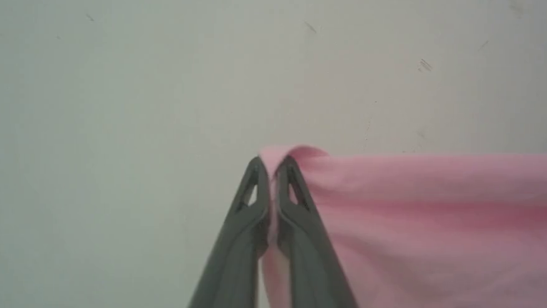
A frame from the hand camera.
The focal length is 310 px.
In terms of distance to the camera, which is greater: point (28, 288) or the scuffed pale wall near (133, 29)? Point (28, 288).
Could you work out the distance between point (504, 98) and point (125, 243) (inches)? 17.1 inches.
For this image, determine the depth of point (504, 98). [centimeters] 32.4 centimeters.
